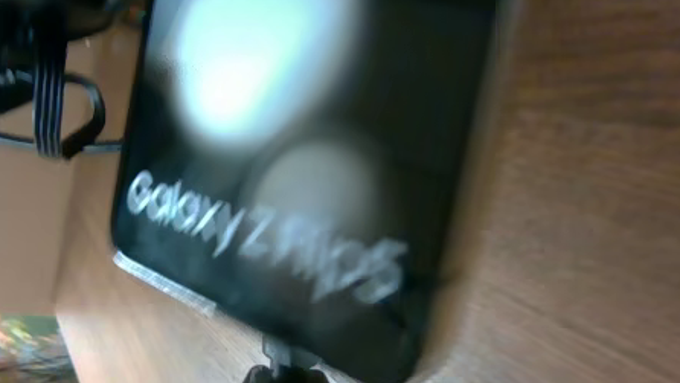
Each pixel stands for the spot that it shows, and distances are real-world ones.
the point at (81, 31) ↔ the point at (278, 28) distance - 3.6 in
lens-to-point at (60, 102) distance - 5.6 in
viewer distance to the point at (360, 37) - 2.6 in
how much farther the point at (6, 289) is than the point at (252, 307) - 21.8 in
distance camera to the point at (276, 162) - 2.8 in
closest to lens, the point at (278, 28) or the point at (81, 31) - the point at (278, 28)
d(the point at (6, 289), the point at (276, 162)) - 28.4 in
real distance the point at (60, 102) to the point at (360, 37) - 4.6 in
